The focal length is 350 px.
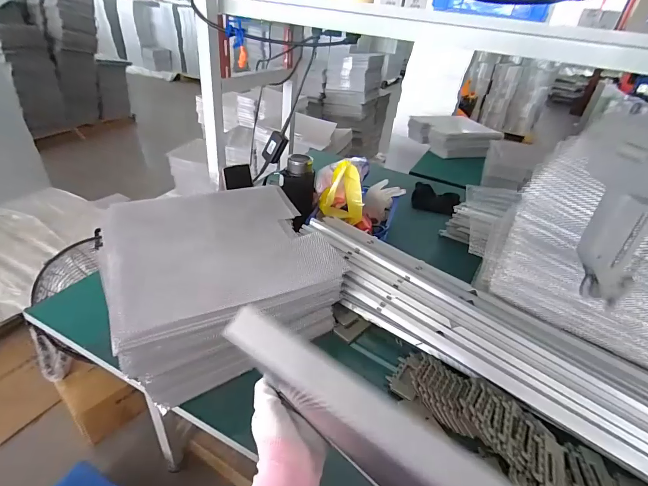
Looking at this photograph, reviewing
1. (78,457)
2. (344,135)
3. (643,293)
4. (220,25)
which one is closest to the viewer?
(643,293)

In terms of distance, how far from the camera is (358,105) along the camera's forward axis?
2.367 m

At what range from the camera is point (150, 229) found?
0.550m

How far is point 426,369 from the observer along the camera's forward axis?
0.613 meters

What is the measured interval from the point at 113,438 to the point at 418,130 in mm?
1693

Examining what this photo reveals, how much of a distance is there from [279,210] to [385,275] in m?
0.250

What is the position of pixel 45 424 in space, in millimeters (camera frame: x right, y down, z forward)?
(-975, 636, 1228)

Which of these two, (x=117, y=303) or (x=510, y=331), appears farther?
(x=510, y=331)

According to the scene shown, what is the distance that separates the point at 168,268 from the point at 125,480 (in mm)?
1020

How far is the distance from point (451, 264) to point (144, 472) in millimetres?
1215

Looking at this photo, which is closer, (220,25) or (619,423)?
(619,423)

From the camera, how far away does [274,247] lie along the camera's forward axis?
67.2cm

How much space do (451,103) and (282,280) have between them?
1661 millimetres

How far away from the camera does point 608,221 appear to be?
31.0cm

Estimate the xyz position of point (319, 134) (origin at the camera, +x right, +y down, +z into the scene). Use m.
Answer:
(-0.022, -0.528, 1.709)

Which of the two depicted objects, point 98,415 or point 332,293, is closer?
point 332,293

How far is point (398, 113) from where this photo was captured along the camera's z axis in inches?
80.97

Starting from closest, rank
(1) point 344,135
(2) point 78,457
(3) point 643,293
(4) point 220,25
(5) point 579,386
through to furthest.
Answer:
1. (3) point 643,293
2. (5) point 579,386
3. (4) point 220,25
4. (2) point 78,457
5. (1) point 344,135

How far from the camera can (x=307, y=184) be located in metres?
0.886

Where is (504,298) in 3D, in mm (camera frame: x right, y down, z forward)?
(320, 98, 622)

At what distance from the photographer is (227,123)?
2165 mm

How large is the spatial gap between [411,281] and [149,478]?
45.80 inches

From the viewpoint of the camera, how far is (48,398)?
140.9cm
